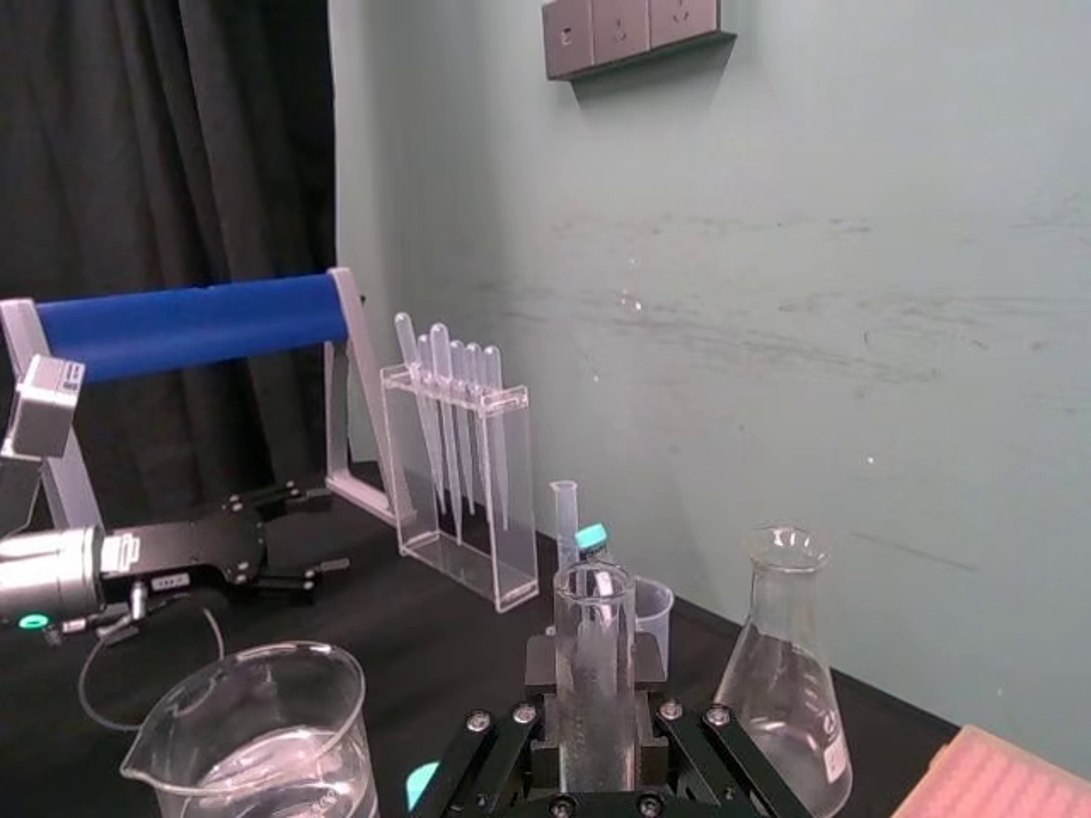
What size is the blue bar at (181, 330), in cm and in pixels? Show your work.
Real span ≈ 26.3 cm
Edge pixels: (50, 344), (342, 313)
Span in the image = √((342 − 50)² + (344 − 313)²) = 294 px
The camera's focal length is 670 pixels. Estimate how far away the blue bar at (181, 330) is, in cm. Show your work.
Depth = focal length × real span / span in the image = 670 × 26.3 / 294 = 59.9 cm
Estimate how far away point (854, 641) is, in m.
0.77
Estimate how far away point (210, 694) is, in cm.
32.6
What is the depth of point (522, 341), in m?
1.14
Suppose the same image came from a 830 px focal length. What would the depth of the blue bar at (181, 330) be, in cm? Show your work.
Depth = focal length × real span / span in the image = 830 × 26.3 / 294 = 74.2 cm
